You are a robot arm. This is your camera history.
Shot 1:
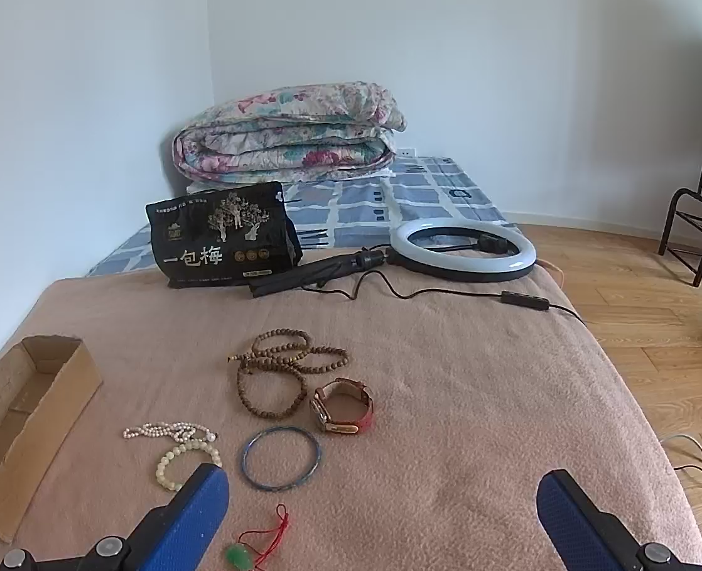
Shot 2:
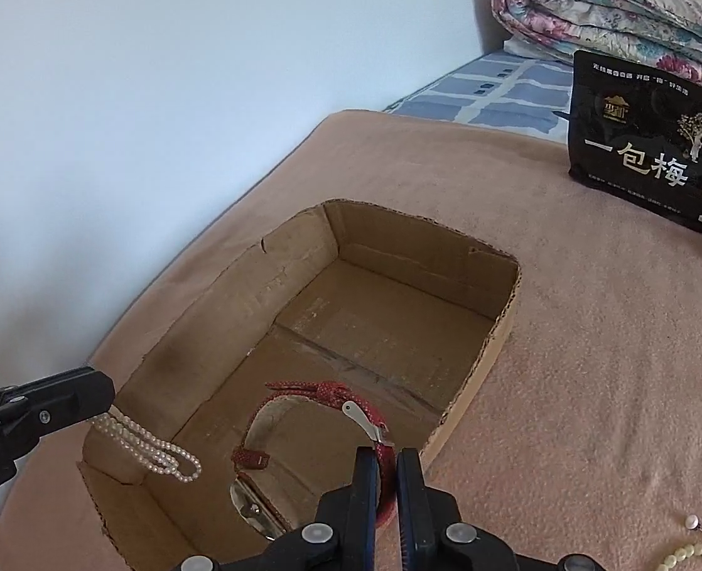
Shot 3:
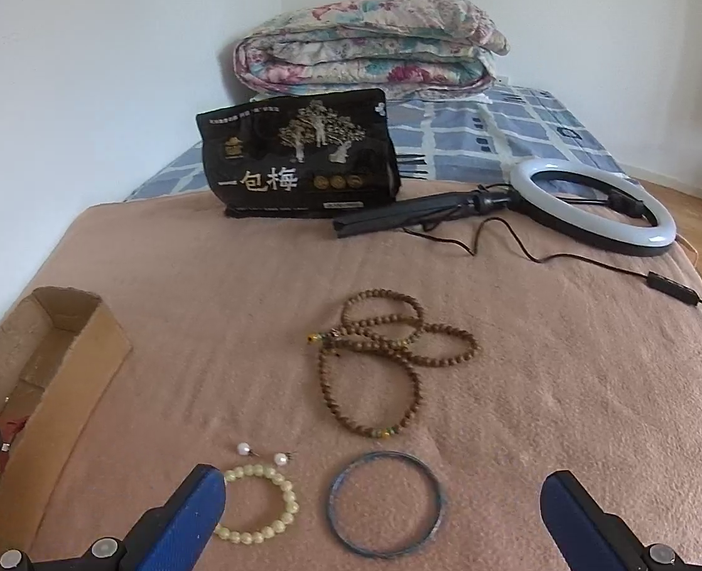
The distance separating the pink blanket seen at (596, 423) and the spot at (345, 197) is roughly 349 millimetres.
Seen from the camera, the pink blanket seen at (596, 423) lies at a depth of 224 millimetres.
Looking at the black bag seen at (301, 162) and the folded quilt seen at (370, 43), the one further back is the folded quilt.
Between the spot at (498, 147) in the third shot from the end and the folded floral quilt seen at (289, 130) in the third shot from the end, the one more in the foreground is the folded floral quilt seen at (289, 130) in the third shot from the end.
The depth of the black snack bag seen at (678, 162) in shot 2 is 262 millimetres.
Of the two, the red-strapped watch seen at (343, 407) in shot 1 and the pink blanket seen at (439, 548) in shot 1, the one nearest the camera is the pink blanket.
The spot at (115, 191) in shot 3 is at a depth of 698 millimetres.
